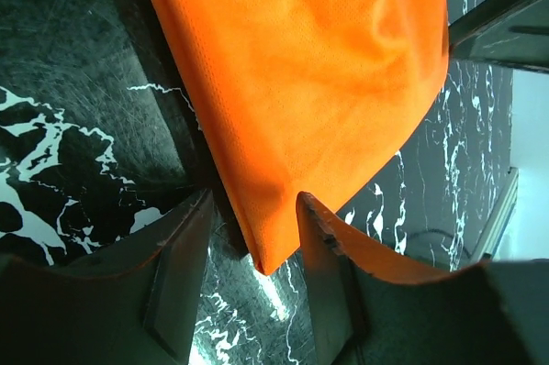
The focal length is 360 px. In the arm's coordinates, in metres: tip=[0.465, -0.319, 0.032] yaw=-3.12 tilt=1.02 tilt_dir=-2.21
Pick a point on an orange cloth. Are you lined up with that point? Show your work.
Orange cloth: at (307, 37)
Going straight down, the gripper lands at: (250, 201)
Error right in the image ≈ 0.034 m
Error up in the image ≈ 0.072 m
Image right, in the arm's axes = (cos(yaw), sin(yaw)) = (cos(-3.12), sin(-3.12)) = (-1.000, -0.022)
Image up, in the arm's axes = (-sin(yaw), cos(yaw)) = (0.022, -1.000)
Move = error right × image right + error up × image up = 0.034 × (-1.000, -0.022) + 0.072 × (0.022, -1.000) = (-0.032, -0.073) m
Goal = tip + move = (0.465, -0.319) + (-0.032, -0.073) = (0.433, -0.392) m
Length of the move = √((-0.032)² + (-0.073)²) = 0.080 m
Lined up (within 0.02 m)? 0.080 ≥ 0.02, so no
